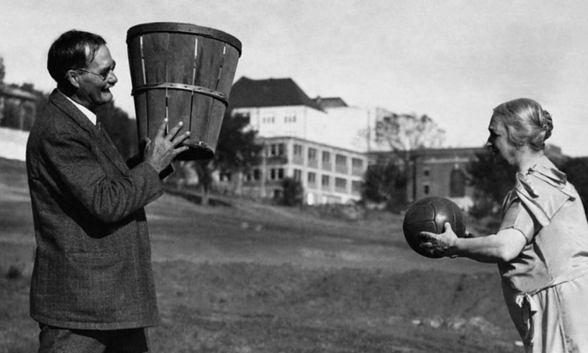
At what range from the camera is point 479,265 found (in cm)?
3872

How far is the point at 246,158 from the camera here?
73.5m

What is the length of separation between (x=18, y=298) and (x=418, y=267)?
20.3 m

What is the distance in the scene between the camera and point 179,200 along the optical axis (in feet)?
217

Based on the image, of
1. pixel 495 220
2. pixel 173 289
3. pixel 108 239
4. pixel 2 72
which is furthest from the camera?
pixel 495 220

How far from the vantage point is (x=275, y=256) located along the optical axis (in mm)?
37438

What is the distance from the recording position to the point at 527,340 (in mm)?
5047

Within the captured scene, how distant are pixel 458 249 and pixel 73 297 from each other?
1945 millimetres

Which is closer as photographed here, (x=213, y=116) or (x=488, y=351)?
(x=213, y=116)

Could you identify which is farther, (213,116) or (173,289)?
(173,289)

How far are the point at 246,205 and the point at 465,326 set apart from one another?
55.3m

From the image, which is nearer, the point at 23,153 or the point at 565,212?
the point at 565,212

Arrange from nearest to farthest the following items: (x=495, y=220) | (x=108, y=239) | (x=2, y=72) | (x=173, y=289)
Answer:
(x=108, y=239) < (x=173, y=289) < (x=2, y=72) < (x=495, y=220)

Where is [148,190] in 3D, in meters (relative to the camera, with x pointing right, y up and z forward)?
(-0.72, -0.07, 4.95)

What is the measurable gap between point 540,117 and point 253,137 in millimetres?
70598

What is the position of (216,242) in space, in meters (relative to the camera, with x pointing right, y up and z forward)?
(-3.14, -2.67, 40.72)

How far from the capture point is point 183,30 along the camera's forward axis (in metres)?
5.27

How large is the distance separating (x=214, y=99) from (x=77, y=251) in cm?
115

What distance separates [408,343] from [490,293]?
36.3ft

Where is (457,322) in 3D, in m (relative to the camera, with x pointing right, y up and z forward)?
(3.40, -3.02, 20.80)

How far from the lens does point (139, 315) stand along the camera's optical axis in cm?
493

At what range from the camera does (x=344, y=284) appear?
2655 centimetres

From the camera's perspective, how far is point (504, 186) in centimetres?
7556
